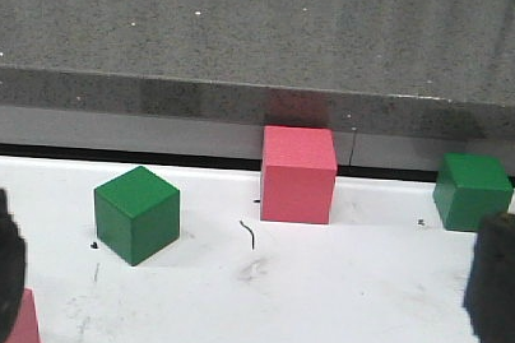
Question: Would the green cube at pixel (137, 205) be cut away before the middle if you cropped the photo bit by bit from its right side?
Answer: No.

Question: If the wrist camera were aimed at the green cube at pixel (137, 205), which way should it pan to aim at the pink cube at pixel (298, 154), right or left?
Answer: Right.

